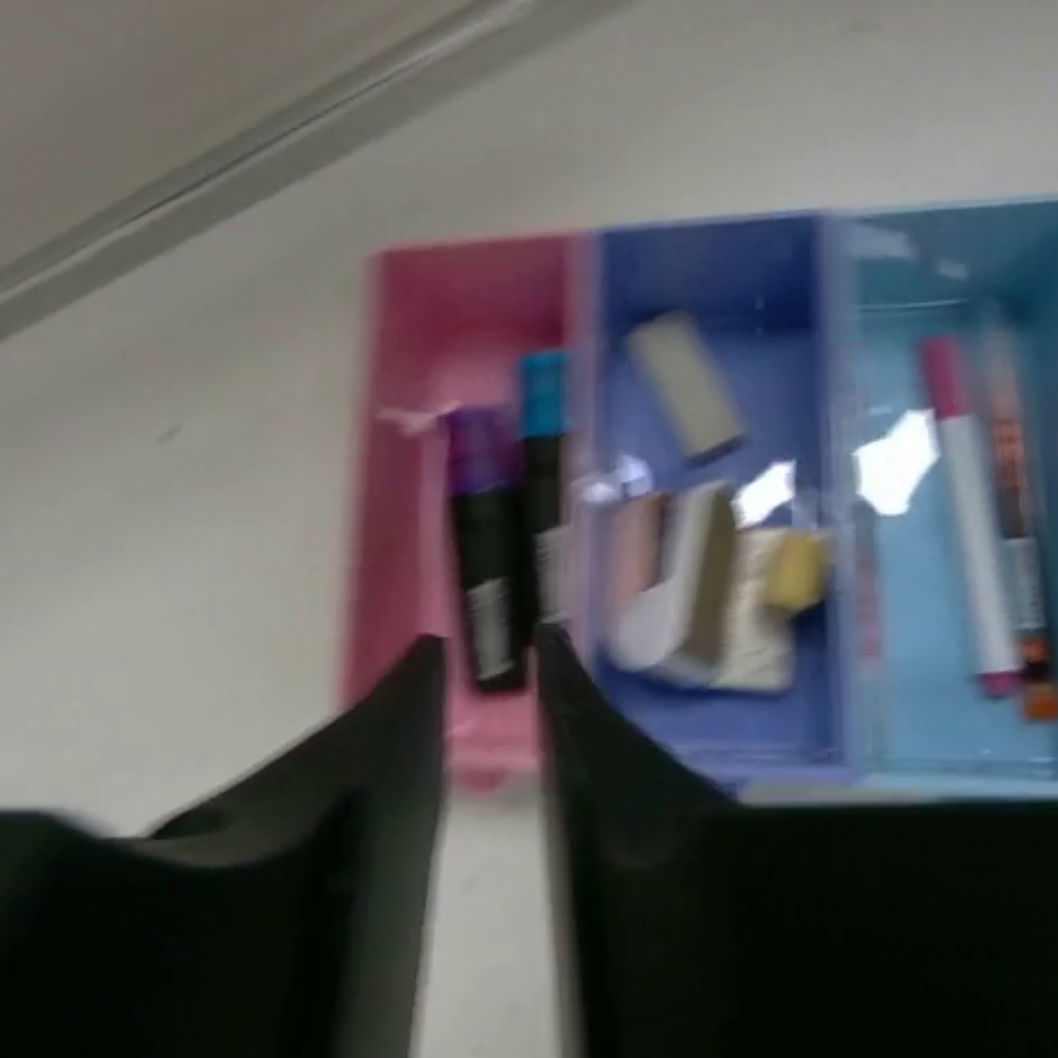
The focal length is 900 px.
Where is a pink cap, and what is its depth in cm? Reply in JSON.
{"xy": [940, 356], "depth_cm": 31.6}
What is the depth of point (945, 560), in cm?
30.5
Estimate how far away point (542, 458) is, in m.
0.324
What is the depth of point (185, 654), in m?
0.364
